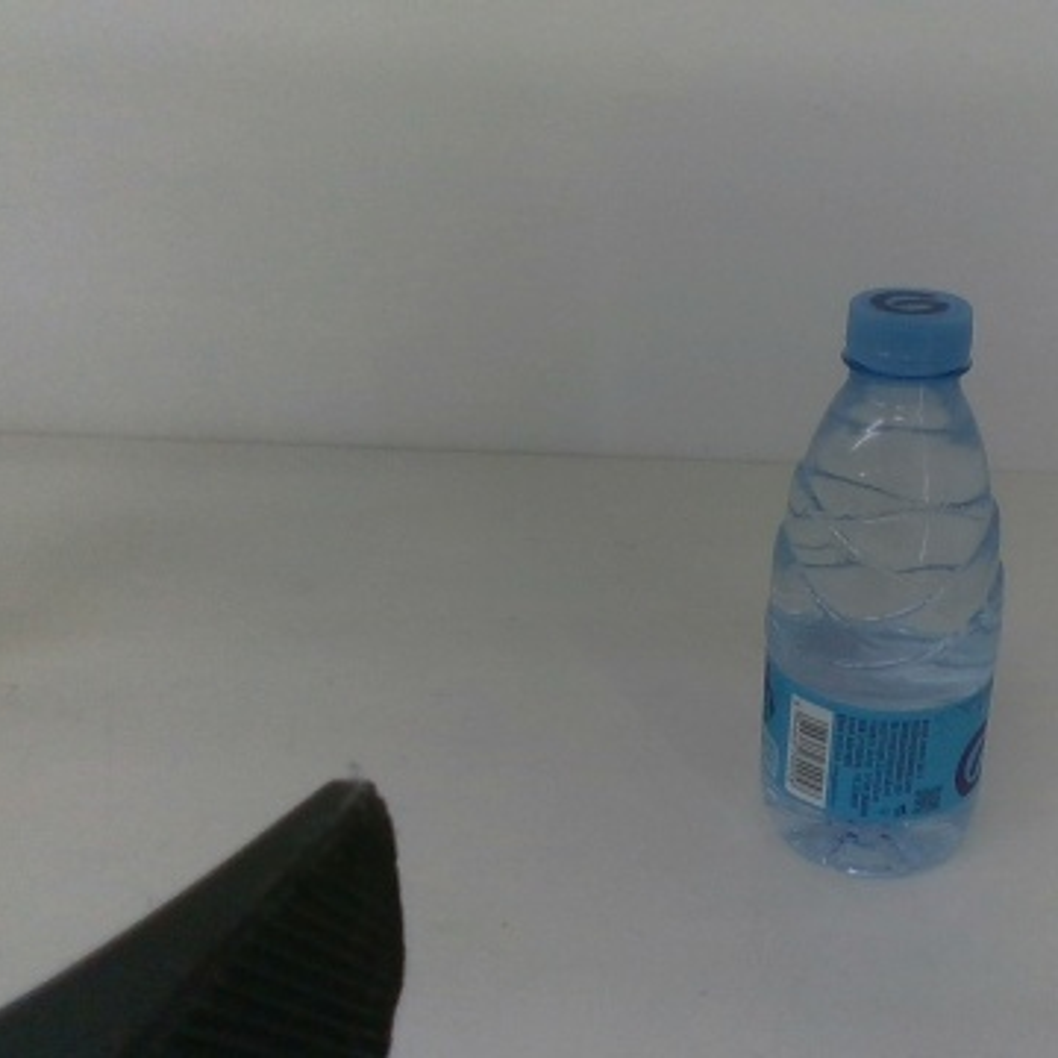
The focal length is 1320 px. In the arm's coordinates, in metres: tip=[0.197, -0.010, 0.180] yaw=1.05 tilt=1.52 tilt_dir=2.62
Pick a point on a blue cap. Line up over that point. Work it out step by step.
Blue cap: at (906, 324)
Spot straight below the gripper: below the image
Gap right in the image ≈ 0.036 m
Gap up in the image ≈ 0.223 m
Image right, in the arm's axes = (cos(yaw), sin(yaw)) = (cos(1.05), sin(1.05)) = (0.498, 0.867)
Image up, in the arm's axes = (-sin(yaw), cos(yaw)) = (-0.867, 0.498)
Move = gap right * image right + gap up * image up = 0.036 * (0.498, 0.867) + 0.223 * (-0.867, 0.498) = (-0.175, 0.142) m
New position = tip + move = (0.197, -0.010) + (-0.175, 0.142) = (0.022, 0.132) m
Length of the move = sqrt((-0.175)^2 + 0.142^2) = 0.225 m
Already lined up (within 0.02 m)? 0.225 >= 0.02, so no
